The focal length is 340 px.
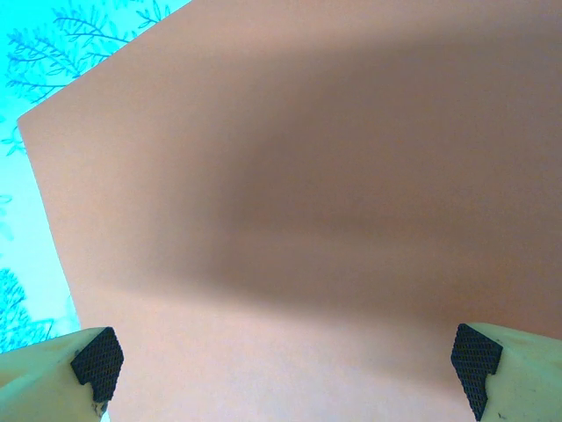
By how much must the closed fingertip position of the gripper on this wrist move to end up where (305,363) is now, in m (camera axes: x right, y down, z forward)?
(0.006, 0.015, 0.020)

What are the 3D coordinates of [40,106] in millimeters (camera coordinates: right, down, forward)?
(-106, -45, 148)

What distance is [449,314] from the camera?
0.326 ft

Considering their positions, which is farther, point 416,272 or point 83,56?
point 83,56

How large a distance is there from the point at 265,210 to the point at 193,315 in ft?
0.157

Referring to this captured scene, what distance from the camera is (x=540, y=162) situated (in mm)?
92

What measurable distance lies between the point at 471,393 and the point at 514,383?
0.018 meters

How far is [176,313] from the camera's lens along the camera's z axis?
0.128 metres

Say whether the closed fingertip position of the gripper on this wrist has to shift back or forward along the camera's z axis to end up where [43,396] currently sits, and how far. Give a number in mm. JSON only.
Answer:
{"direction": "back", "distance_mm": 29}

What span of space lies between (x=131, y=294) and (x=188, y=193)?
4.7 centimetres

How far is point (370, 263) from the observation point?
10.6 centimetres

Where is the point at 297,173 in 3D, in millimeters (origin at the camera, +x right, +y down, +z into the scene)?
(4, -12, 113)

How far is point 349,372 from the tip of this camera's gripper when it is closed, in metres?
0.030

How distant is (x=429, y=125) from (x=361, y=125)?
20mm

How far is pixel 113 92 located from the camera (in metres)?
0.135

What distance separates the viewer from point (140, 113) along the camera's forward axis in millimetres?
132

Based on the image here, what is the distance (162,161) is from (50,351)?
73 mm

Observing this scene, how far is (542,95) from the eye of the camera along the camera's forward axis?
9.1 cm

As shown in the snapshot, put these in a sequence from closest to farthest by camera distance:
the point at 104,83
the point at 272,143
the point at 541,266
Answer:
the point at 541,266 → the point at 272,143 → the point at 104,83

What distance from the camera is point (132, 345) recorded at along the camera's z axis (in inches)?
5.32

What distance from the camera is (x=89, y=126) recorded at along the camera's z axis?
140mm

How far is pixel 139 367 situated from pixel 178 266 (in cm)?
4.5

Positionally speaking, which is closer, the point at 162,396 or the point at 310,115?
the point at 310,115

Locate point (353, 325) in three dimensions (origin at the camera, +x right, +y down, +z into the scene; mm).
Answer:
(22, 36, 108)

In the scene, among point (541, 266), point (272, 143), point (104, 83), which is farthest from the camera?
point (104, 83)

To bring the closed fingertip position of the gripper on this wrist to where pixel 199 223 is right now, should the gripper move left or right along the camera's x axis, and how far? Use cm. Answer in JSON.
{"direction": "left", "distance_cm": 3.2}

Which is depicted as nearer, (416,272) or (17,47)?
(416,272)
